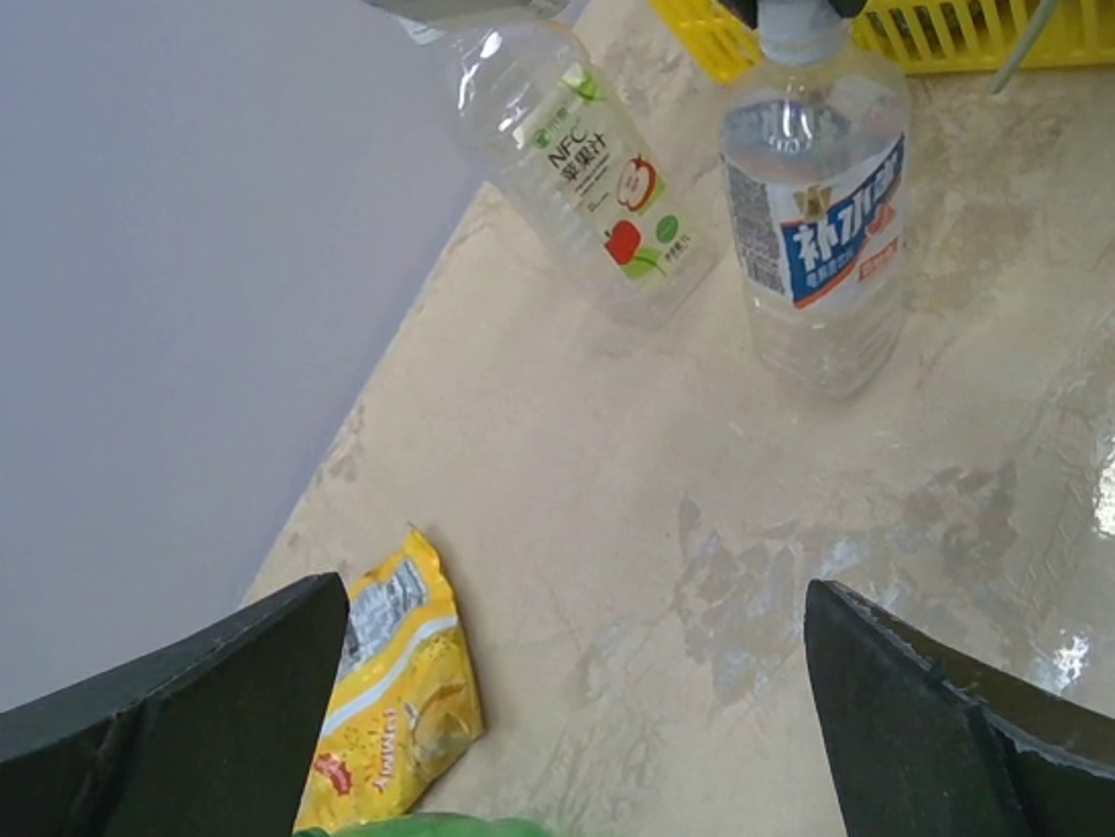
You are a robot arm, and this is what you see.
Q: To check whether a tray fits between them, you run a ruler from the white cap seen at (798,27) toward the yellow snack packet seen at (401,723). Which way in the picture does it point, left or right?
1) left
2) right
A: 1)
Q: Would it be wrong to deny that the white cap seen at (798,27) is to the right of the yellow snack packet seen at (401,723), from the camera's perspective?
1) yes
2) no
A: 1)
